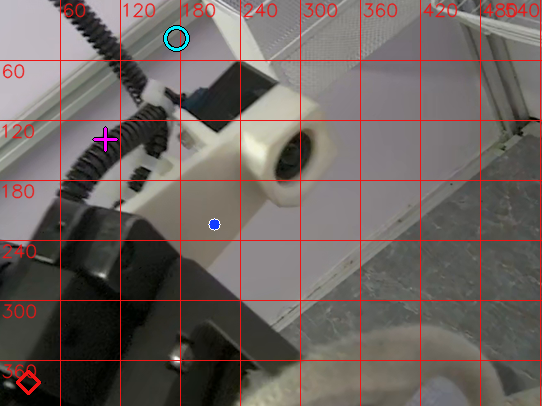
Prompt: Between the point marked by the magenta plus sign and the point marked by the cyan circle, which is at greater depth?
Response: the point marked by the cyan circle

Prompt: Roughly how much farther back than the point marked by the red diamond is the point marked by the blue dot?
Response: approximately 62 mm

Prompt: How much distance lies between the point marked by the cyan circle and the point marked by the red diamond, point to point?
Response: approximately 500 mm

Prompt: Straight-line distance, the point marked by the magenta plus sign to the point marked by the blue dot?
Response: approximately 47 mm

